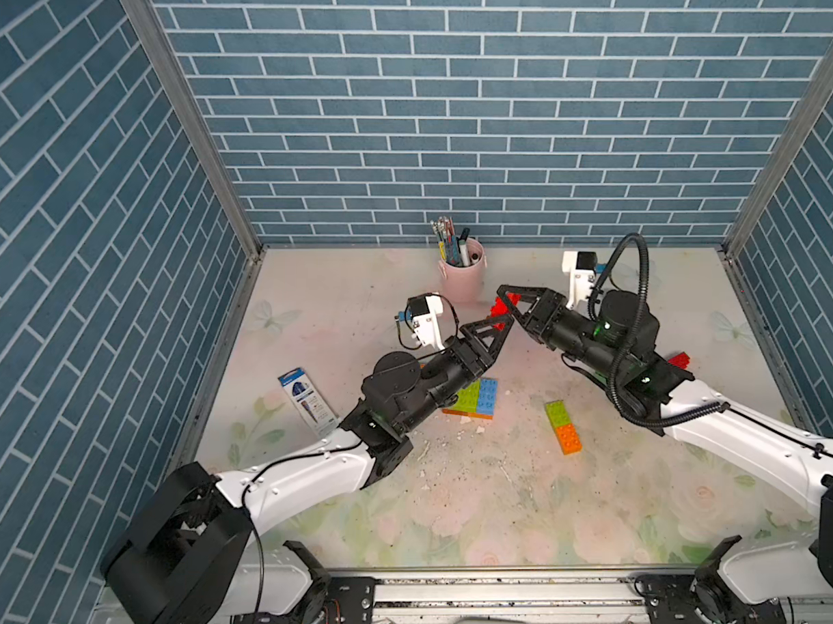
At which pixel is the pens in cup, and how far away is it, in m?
(452, 248), 1.036 m
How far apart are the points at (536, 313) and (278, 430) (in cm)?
56.2
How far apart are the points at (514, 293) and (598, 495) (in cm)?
39.9
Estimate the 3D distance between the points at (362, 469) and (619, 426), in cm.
53.8
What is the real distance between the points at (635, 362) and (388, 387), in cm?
29.5
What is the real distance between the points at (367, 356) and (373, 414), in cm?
38.8
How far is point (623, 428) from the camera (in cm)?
93.8
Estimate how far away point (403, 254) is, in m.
1.240
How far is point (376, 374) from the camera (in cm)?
59.7
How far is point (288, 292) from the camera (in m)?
1.140
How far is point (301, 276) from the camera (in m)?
1.176
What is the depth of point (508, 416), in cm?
95.5
